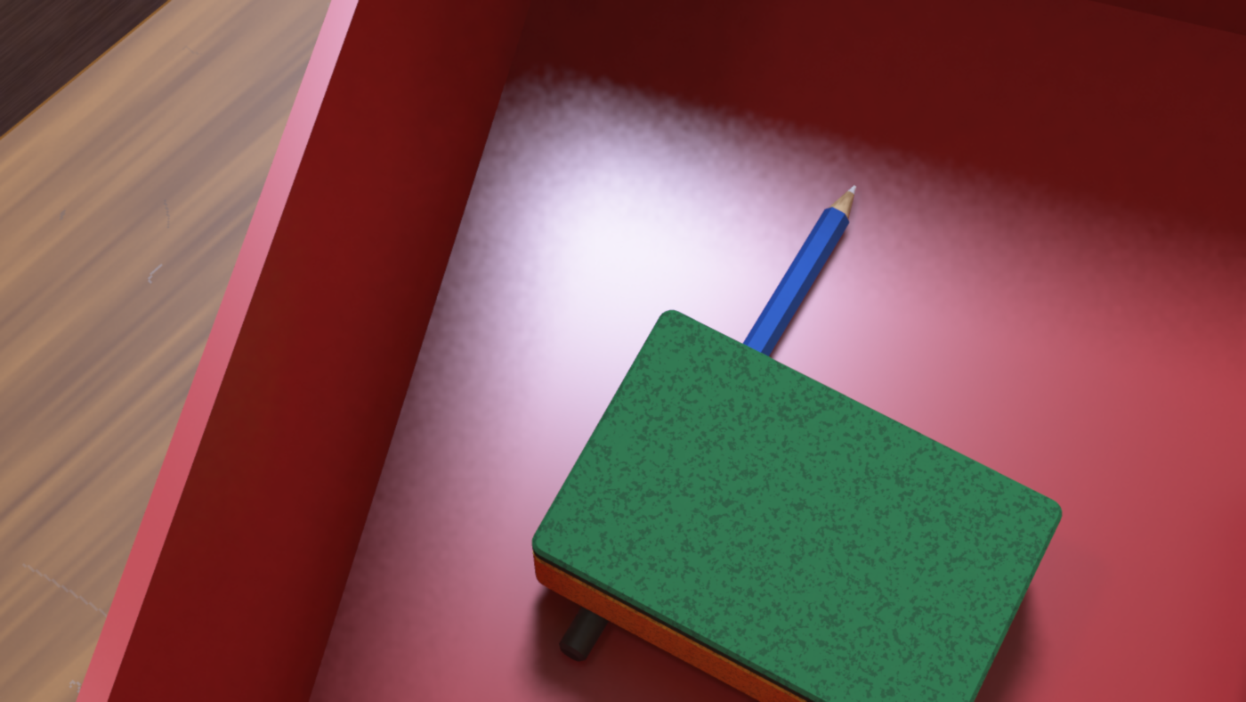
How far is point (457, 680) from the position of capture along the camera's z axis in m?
0.488

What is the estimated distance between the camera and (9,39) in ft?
3.398

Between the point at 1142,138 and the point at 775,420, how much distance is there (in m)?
0.152

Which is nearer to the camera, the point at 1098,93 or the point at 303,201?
the point at 303,201

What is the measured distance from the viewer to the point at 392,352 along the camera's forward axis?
0.484m

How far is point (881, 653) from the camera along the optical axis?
17.86 inches

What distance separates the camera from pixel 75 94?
552mm

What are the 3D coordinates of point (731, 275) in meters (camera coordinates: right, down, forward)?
(0.028, -0.020, 0.533)

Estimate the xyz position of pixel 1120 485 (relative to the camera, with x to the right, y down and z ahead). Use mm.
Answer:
(126, 34, 513)

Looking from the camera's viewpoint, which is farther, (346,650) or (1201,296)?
(1201,296)

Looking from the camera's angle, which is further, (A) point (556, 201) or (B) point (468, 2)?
(A) point (556, 201)

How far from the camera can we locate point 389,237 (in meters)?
0.447

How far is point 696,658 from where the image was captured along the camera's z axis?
0.474 metres

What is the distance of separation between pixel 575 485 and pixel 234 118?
15.8 centimetres

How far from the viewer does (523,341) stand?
52.4cm

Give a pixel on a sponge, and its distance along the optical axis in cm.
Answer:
(788, 531), 46.4 cm

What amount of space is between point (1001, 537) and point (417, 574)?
0.466ft
